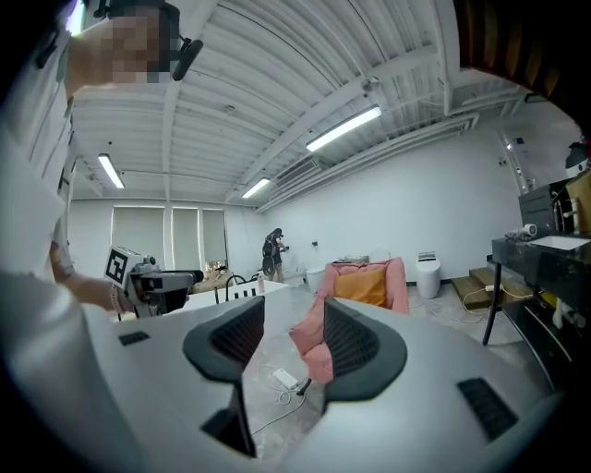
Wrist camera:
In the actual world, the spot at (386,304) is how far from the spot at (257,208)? 5.00 m
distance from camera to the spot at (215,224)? 4.08 m
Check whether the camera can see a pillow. yes
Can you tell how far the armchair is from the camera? 0.68 m
